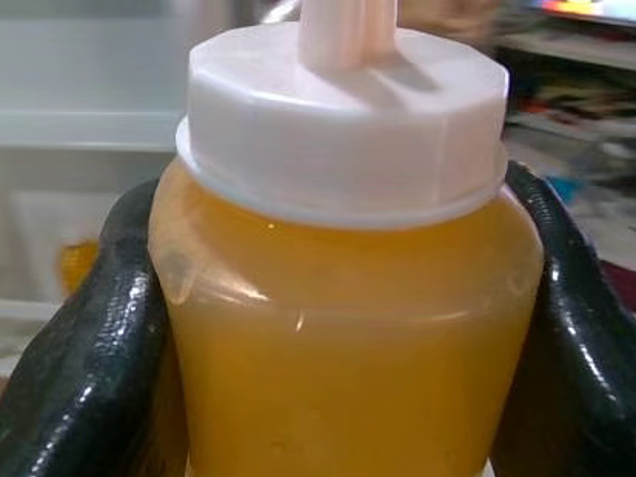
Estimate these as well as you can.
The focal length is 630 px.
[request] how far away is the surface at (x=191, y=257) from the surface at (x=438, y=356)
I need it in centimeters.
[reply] 2.6 cm
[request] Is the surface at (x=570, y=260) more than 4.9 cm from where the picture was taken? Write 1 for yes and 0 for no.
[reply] 1
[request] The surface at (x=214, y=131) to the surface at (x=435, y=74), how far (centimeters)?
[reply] It's about 2.3 cm.
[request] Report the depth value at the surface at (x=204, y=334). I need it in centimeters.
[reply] Roughly 6.3 cm.
